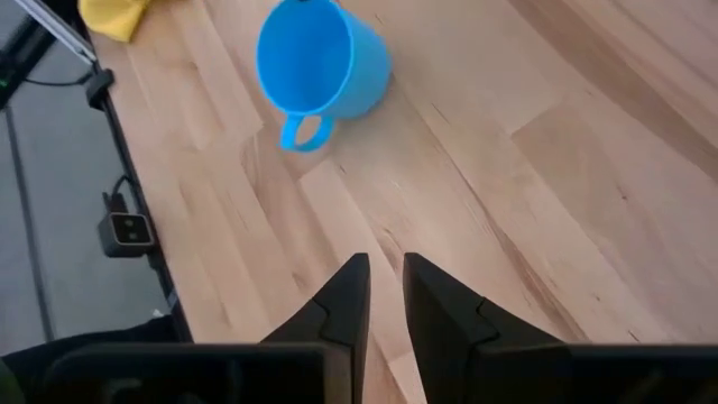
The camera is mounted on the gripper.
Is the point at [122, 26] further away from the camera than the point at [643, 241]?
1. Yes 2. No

1.

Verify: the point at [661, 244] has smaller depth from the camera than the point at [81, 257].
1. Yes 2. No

1.

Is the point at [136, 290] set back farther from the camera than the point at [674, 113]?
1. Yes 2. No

1.

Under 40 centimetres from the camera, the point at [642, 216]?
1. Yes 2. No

1.

